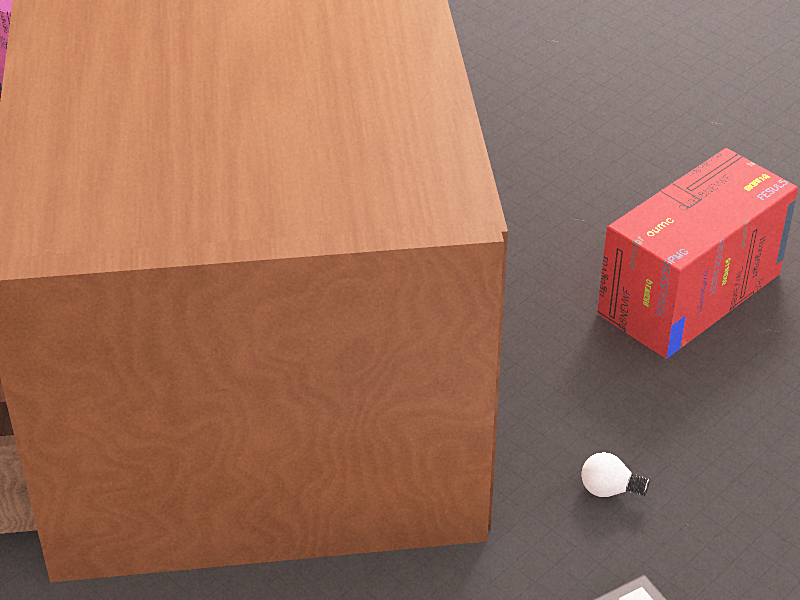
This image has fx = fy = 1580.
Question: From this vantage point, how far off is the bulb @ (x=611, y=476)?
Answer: 96.0 centimeters

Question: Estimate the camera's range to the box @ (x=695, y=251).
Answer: 102.8 centimeters

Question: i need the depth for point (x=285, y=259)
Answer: 78.5 centimeters

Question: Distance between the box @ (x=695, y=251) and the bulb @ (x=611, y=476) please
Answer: 16.8 centimeters

